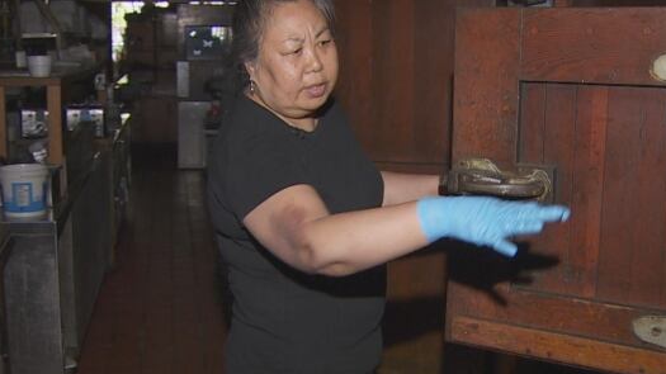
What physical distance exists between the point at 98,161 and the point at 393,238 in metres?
4.05

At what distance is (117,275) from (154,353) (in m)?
1.48

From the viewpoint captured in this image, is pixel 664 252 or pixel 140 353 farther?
pixel 140 353

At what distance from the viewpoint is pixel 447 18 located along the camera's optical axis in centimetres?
321

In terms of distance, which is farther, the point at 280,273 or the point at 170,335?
the point at 170,335

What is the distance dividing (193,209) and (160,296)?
266 centimetres

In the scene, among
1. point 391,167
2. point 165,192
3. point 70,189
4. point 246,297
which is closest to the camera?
point 246,297

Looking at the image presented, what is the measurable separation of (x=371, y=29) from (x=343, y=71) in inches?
7.6

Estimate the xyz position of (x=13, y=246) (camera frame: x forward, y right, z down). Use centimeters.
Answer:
(330, -125, 23)

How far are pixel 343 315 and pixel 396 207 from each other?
52 cm

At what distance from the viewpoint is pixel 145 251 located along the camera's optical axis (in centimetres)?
635

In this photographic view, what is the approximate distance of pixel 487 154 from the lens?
5.63 feet

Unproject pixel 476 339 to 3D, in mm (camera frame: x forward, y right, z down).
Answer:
(1806, 298, 317)

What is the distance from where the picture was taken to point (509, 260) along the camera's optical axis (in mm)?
1756

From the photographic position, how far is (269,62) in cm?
186

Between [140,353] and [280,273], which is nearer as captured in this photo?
[280,273]

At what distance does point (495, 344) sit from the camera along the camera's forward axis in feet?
5.85

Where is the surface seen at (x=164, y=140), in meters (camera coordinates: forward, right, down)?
(12.37, -2.44, -0.68)

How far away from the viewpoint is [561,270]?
1.72 meters

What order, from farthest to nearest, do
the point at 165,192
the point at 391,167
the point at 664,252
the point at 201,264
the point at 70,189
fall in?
the point at 165,192, the point at 201,264, the point at 70,189, the point at 391,167, the point at 664,252

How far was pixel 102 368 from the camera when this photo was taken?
13.6 feet

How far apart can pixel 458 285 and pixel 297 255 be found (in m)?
0.45

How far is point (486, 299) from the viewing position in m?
1.79
